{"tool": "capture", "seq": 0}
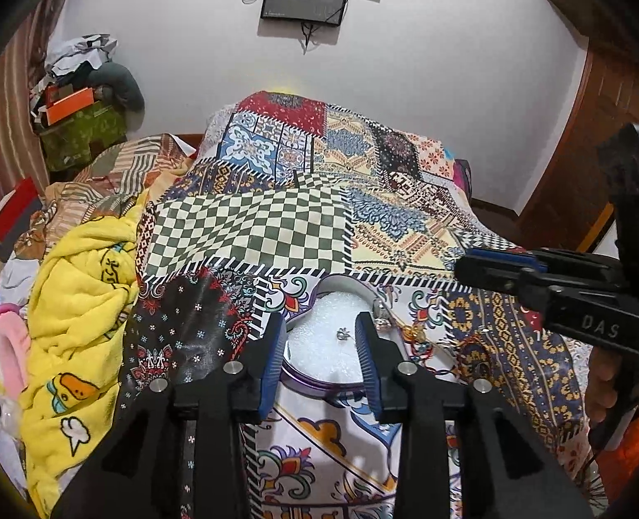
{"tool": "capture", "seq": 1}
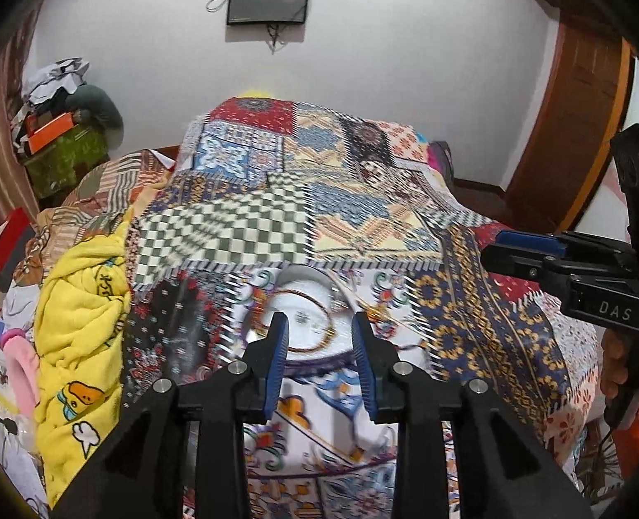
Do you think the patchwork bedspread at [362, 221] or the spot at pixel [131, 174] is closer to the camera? The patchwork bedspread at [362, 221].
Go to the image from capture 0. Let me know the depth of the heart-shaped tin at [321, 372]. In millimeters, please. It's roughly 167 millimetres from the lens.
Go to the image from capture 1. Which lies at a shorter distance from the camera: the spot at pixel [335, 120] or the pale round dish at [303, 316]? That's the pale round dish at [303, 316].
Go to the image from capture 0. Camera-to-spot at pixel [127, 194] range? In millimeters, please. Around 580 millimetres.
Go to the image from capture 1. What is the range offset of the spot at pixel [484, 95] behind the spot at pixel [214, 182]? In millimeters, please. The gap is 753 millimetres.
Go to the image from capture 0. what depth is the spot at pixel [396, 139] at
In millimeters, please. The depth is 671 millimetres.
